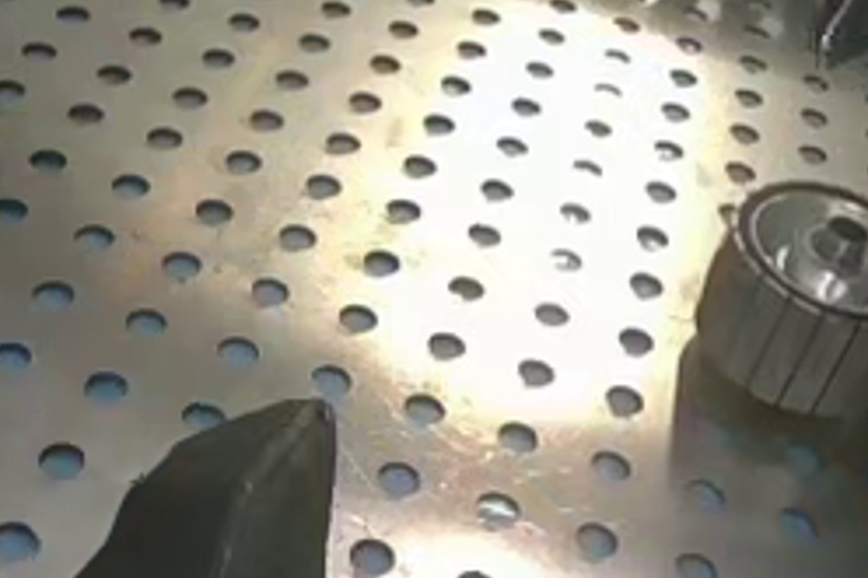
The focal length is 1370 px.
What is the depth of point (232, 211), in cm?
23.8
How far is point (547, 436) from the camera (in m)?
0.22
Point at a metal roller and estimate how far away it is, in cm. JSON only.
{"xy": [817, 299], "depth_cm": 21.5}
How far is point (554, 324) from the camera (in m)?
0.24
